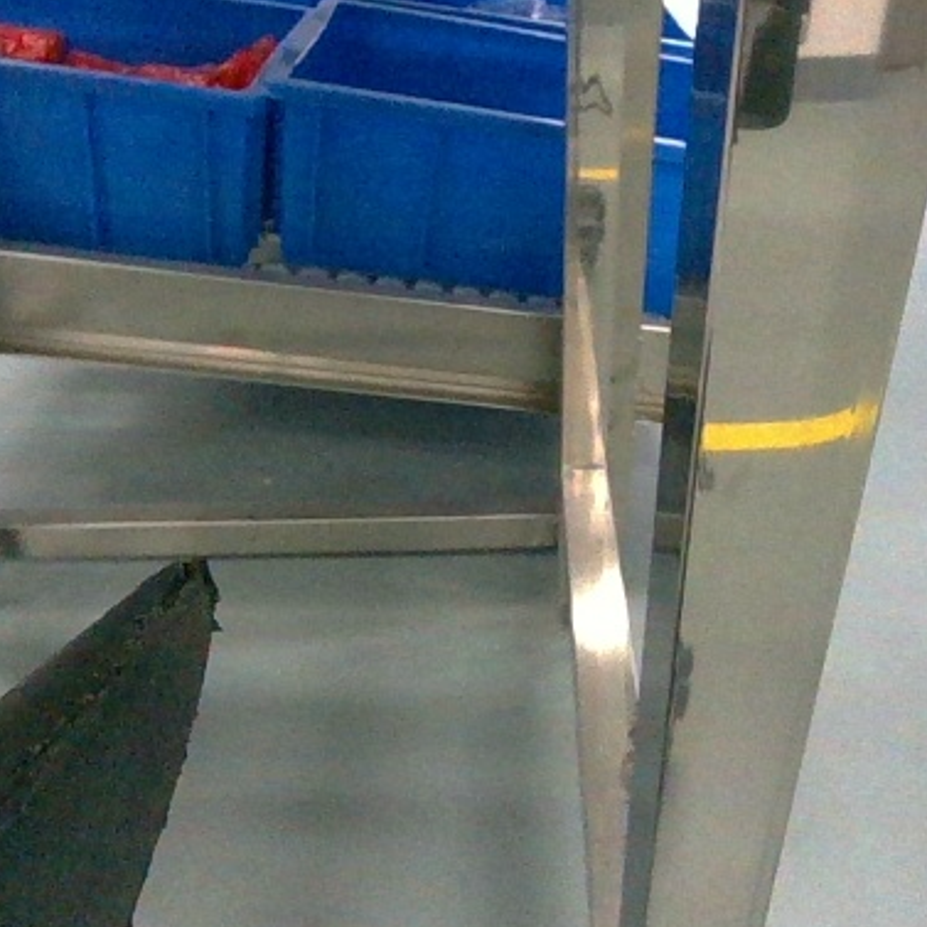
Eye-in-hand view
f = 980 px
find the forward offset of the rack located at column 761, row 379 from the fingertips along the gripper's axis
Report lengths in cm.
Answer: 9.0 cm along the approach axis.
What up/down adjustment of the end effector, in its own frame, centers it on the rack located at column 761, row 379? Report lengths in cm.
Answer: It's 2.9 cm down.
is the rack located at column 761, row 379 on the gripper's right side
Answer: yes
